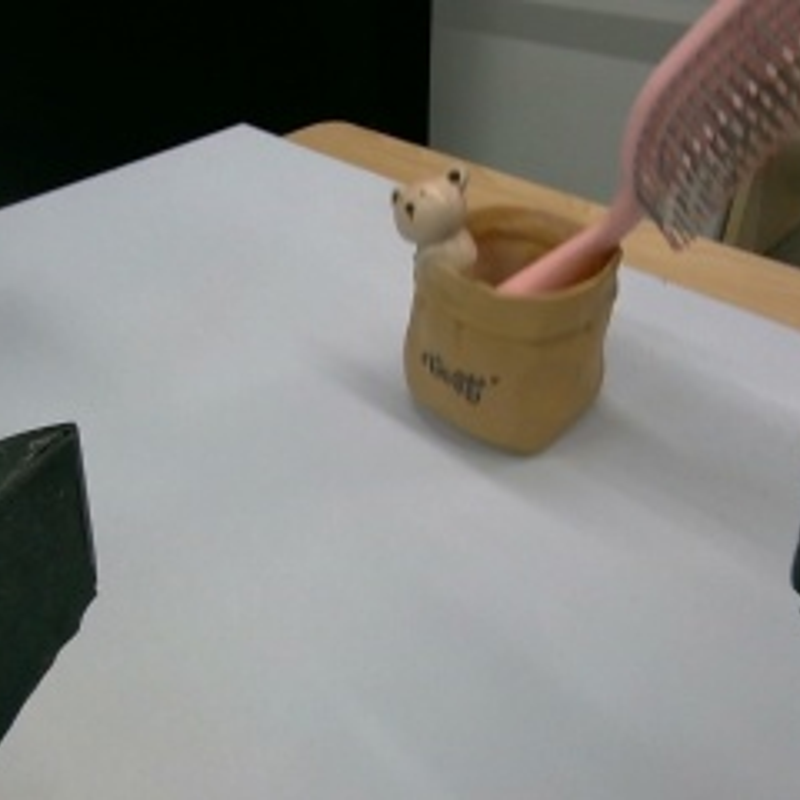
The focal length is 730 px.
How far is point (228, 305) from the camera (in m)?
0.405
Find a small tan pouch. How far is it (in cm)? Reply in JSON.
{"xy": [501, 351], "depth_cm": 26.4}
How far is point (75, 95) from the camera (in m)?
1.260
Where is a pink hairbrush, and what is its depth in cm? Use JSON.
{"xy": [768, 58], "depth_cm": 20.3}
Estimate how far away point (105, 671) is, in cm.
23.4
